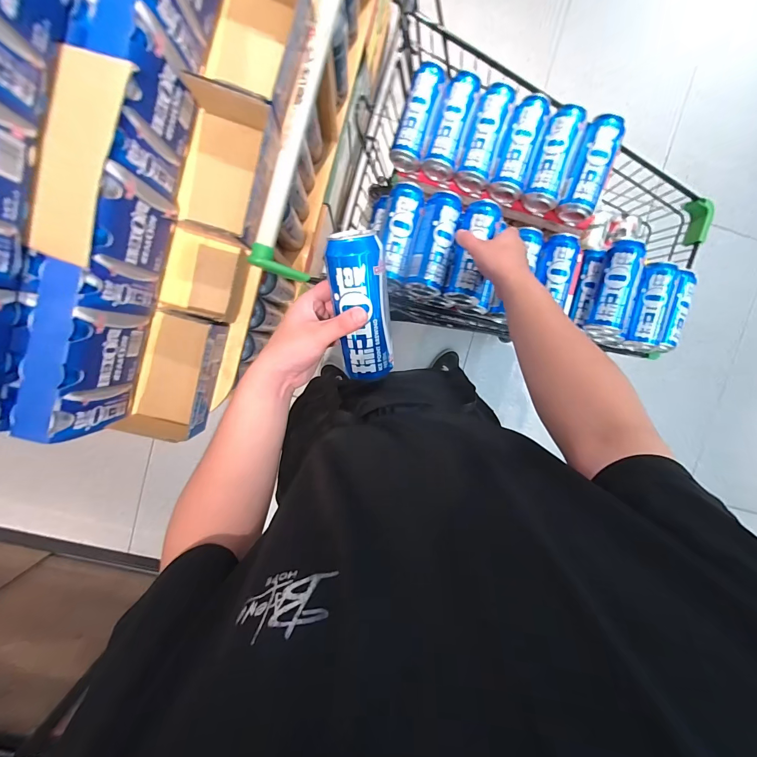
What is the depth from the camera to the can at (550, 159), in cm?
61.4
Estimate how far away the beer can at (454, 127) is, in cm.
62.4
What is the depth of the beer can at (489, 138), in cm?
62.5
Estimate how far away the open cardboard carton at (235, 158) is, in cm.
58.6
